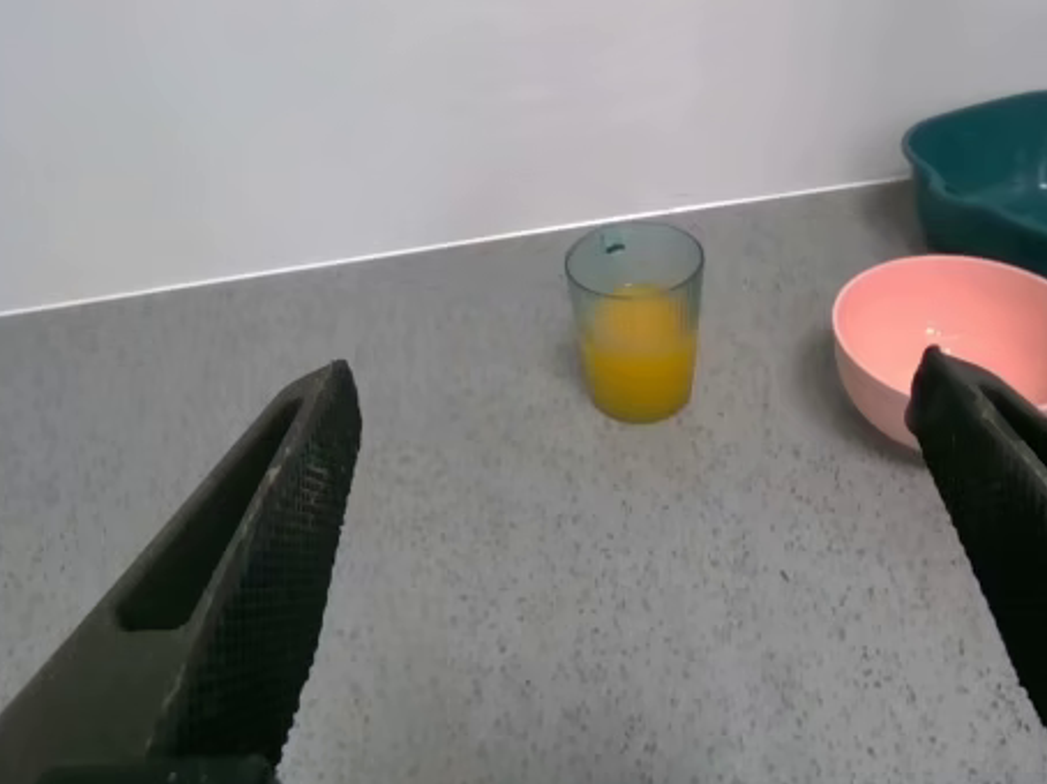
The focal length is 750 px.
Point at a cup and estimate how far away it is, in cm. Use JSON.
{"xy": [635, 321], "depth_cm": 43.6}
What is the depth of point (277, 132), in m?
0.615
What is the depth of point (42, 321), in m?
0.675
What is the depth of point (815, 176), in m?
0.686
